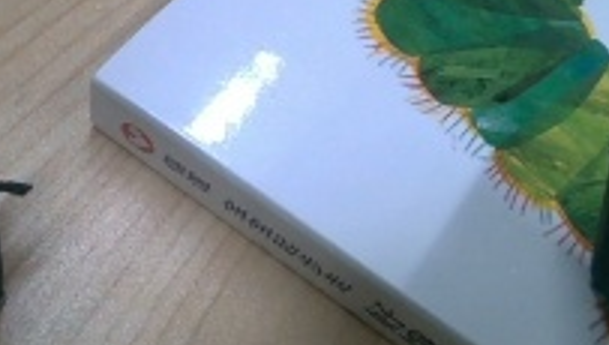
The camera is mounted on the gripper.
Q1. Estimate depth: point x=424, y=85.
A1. 11.5 centimeters

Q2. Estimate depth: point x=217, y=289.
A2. 10.5 centimeters

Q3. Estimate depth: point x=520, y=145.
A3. 11.5 centimeters

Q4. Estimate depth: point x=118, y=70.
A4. 10.0 centimeters

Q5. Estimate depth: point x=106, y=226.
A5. 10.4 centimeters

